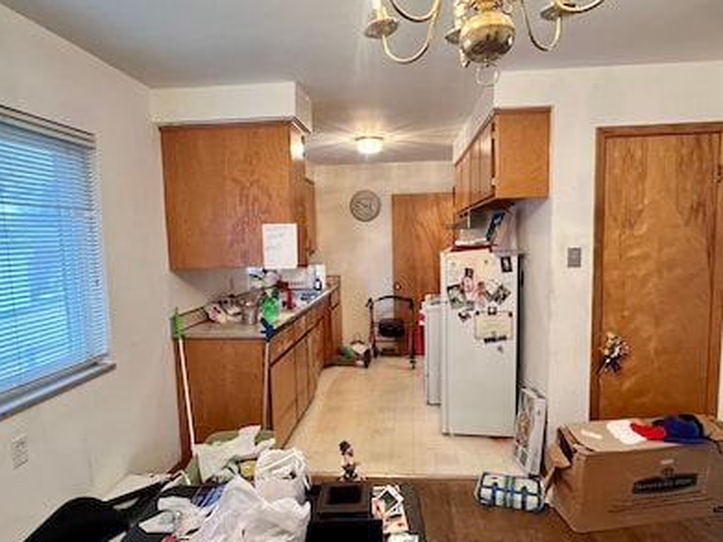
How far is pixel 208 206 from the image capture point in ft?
9.88

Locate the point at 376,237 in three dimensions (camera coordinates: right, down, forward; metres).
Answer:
(0.20, -0.40, 5.83)

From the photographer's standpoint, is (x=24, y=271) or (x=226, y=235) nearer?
(x=24, y=271)

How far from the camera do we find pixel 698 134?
8.46ft

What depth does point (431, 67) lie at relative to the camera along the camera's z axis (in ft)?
8.52

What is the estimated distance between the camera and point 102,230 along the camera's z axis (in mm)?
2404

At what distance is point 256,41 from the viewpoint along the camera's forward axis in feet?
7.33

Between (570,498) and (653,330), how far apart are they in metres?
1.10

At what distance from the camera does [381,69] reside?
2610 mm

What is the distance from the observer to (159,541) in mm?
1249

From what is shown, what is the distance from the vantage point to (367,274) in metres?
5.88

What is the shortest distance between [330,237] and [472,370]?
308 cm

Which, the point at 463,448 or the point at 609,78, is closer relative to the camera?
the point at 609,78

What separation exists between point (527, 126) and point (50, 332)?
8.86ft

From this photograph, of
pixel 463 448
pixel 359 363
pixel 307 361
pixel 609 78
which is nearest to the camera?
pixel 609 78

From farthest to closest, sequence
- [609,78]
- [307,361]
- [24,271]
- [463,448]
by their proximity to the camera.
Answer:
[307,361]
[463,448]
[609,78]
[24,271]

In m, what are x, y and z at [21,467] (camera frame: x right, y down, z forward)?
(-1.37, 0.80, 1.84)

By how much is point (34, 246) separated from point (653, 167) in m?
3.17

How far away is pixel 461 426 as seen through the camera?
3.36 metres

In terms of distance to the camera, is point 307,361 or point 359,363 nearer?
point 307,361

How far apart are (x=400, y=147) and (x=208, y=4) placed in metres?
3.08

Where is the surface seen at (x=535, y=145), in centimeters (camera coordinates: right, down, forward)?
(102, -73, 270)

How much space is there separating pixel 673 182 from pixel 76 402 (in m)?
3.33
